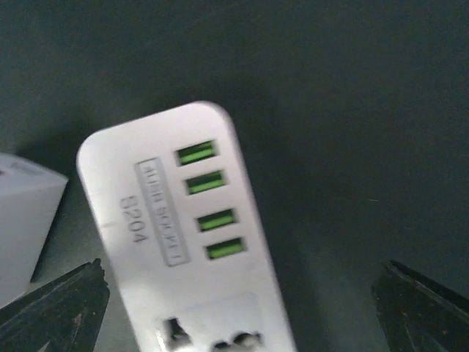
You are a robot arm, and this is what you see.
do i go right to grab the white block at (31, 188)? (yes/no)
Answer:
no
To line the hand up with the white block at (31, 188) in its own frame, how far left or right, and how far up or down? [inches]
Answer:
2.7 in to the left, 1.1 in up
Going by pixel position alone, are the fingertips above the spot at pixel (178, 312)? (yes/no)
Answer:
yes
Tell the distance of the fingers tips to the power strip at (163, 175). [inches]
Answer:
around 1.6 in
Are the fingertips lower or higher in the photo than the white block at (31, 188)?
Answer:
lower
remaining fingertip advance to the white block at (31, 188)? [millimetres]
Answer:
around 10 mm
